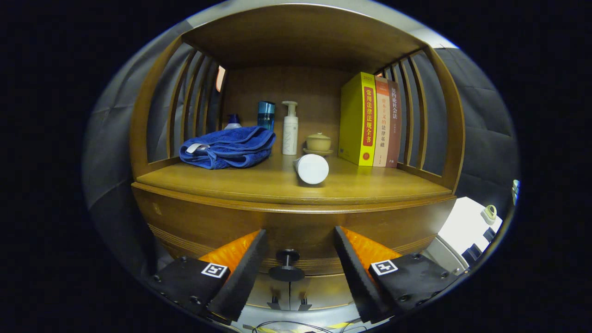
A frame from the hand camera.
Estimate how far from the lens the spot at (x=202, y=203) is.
12.9 cm or so.
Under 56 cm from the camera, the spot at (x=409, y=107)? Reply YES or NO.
YES
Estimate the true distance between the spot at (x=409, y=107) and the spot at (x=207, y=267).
Estimated: 44.3 cm.
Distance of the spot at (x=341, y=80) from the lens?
About 41.1 cm.
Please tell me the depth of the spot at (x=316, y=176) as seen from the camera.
Approximately 17.1 cm.
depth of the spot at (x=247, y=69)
It's about 38.3 cm away.
